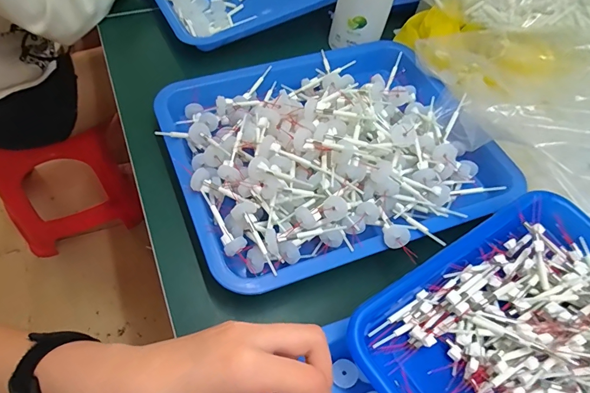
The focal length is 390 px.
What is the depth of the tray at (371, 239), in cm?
39.6
